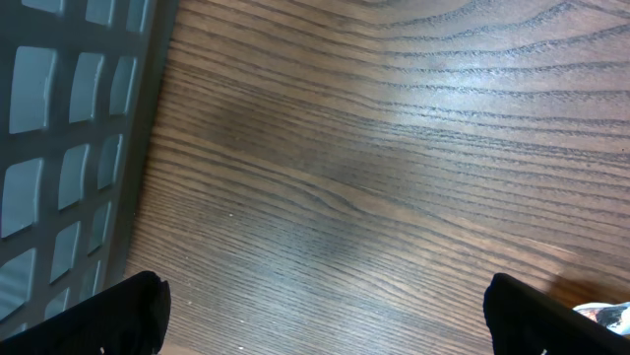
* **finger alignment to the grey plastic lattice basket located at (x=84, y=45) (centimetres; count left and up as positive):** [7.7, 6.5]
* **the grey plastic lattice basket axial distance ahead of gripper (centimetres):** 4.4
